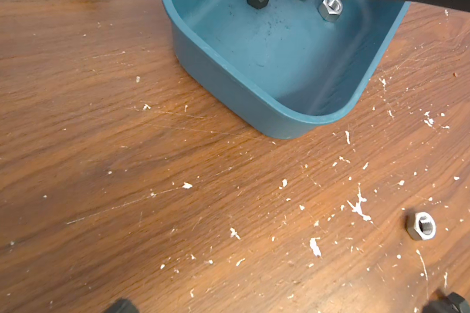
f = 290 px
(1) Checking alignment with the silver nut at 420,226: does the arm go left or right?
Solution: Right.
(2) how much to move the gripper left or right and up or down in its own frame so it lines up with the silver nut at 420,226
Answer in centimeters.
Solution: 14.1 centimetres to the right, 11.1 centimetres down.
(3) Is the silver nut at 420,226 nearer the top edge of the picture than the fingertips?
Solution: Yes.
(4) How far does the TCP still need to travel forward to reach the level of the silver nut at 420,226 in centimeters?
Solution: ~15.8 centimetres.
